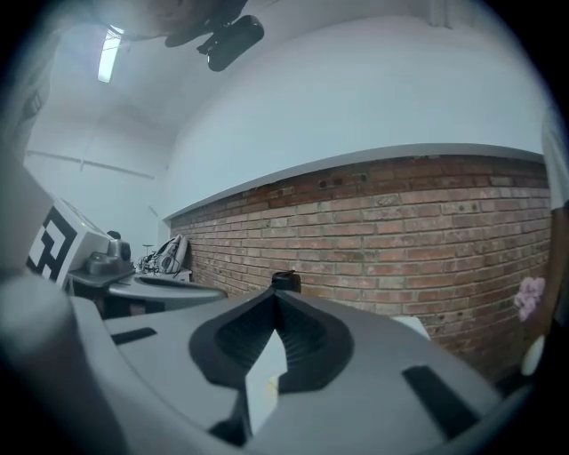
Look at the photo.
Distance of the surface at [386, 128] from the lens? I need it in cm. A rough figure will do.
About 37 centimeters from the camera.
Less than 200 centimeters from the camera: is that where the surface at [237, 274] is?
yes
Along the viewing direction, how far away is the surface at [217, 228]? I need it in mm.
The camera is 1045 millimeters from the surface at [217, 228].
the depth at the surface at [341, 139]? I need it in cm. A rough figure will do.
Maybe 46 centimeters.
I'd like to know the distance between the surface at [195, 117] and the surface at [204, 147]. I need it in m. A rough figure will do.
~1.08 meters
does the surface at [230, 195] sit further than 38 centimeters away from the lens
yes
